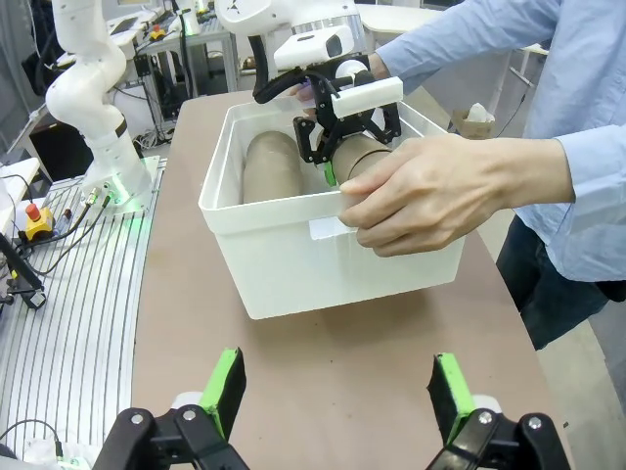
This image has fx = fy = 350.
- In three-dimensional space, how far apart are the spot at x=174, y=44 and the basket at pixel x=293, y=265? Reply in plain English.
- Just about 220.8 centimetres.
- Let me know whether the basket at pixel x=293, y=265 is farther from the camera than 20 centimetres. Return a boolean.
- True
- Tell me the distance from the camera to the spot at x=408, y=407. Reply in plain English.
- Depth: 41.7 centimetres.
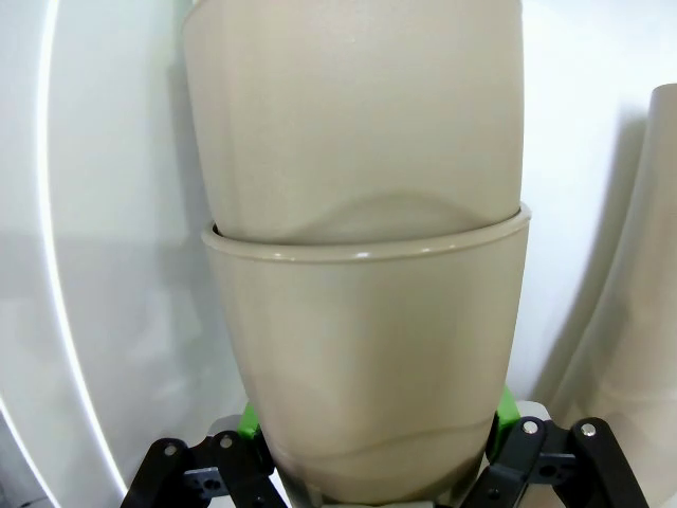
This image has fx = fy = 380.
- In three-dimensional space, how far apart are the spot at x=465, y=178 and the nested tan cups at pixel x=366, y=349? Reply in plain English.
- Just about 3.4 centimetres.
- Let me know whether the spot at x=195, y=86 is farther from the camera than 3 centimetres. Return a boolean.
- True
- Tell me the distance from the camera to the nested tan cups at pixel x=366, y=349. Reply in plain English.
- Depth: 6.6 centimetres.
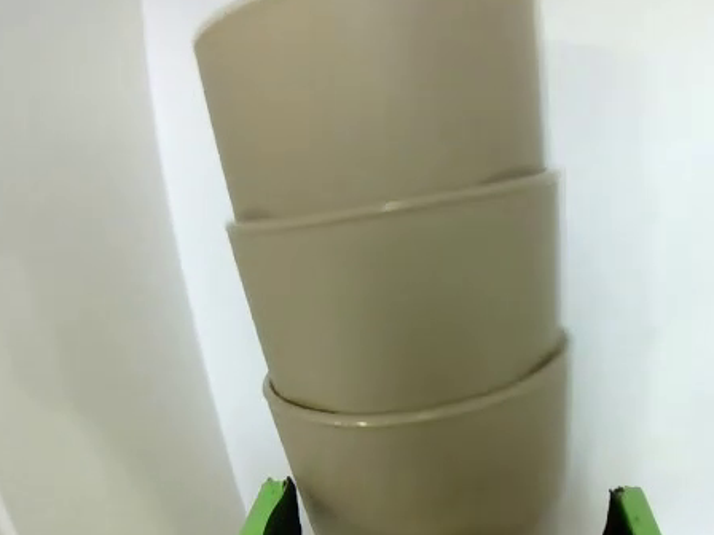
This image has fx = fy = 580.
- In three-dimensional space, how far apart are the spot at x=713, y=478 and the spot at x=628, y=180? Reply in plain English.
- Just about 13.5 centimetres.
- Let me know whether the spot at x=639, y=199 is farther from the camera than 10 centimetres. Return a boolean.
- True
- Tell me the distance from the camera to the spot at x=676, y=113. Reply in plain English.
- Depth: 17.3 centimetres.
